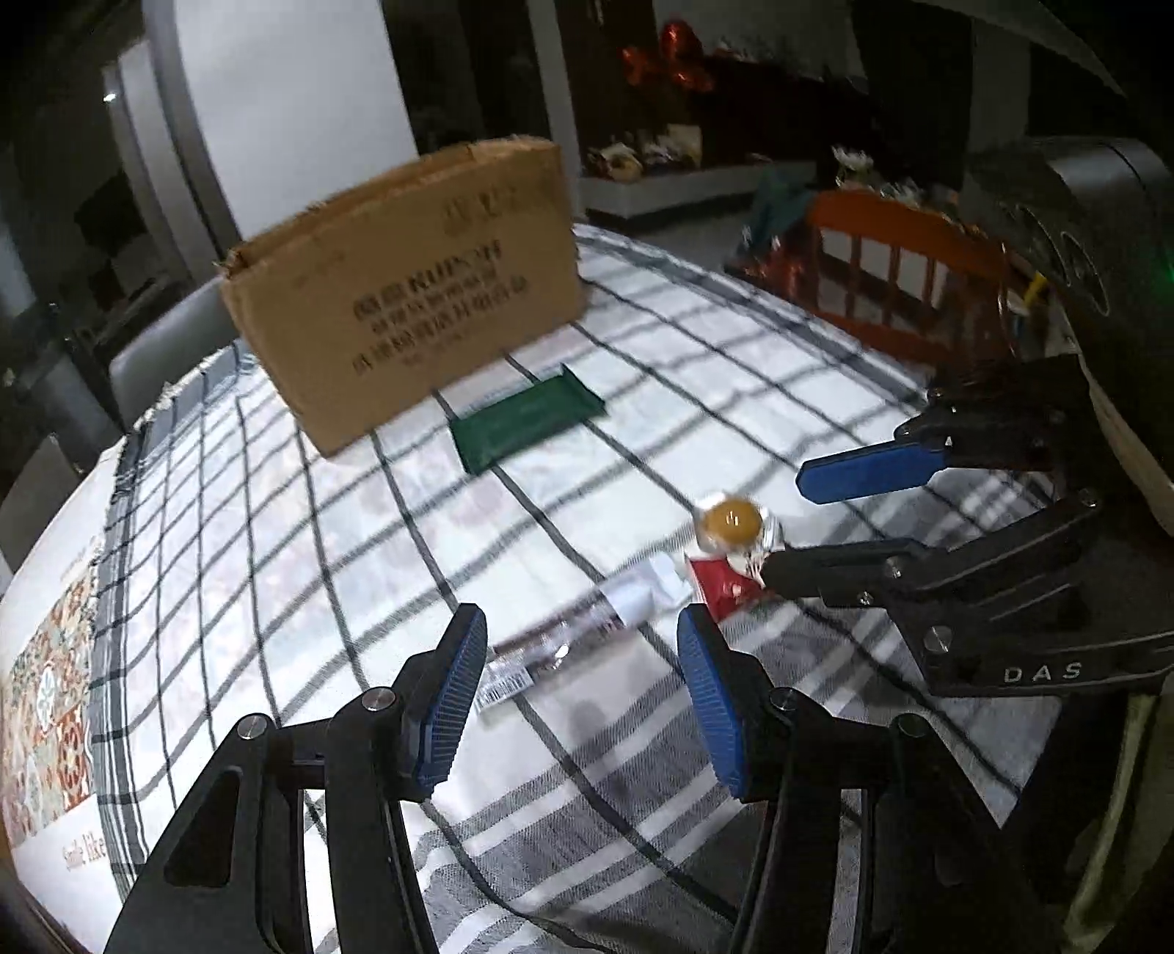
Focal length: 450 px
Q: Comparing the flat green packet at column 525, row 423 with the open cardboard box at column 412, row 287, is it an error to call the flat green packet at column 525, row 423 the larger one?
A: Yes.
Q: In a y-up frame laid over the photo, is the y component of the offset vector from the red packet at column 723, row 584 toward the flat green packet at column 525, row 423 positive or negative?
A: Positive.
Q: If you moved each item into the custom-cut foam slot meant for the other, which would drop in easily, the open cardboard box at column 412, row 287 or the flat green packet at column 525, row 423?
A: The flat green packet.
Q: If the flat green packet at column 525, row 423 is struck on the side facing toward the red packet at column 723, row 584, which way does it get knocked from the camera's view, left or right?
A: Left.
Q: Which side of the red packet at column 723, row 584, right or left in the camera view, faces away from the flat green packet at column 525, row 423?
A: Right.
